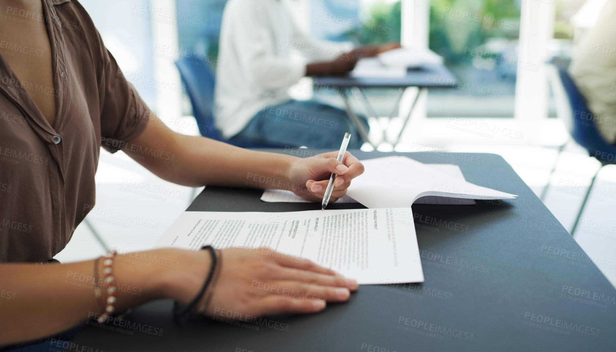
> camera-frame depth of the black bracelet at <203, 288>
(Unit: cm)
Approx. 58.1 cm
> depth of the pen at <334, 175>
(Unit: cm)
Approx. 79.9 cm
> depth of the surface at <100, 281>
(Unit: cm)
Approx. 59.2 cm
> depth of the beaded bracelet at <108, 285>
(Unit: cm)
Approx. 59.0 cm
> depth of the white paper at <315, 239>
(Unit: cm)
Approx. 69.6 cm
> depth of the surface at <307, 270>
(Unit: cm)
Approx. 61.6 cm
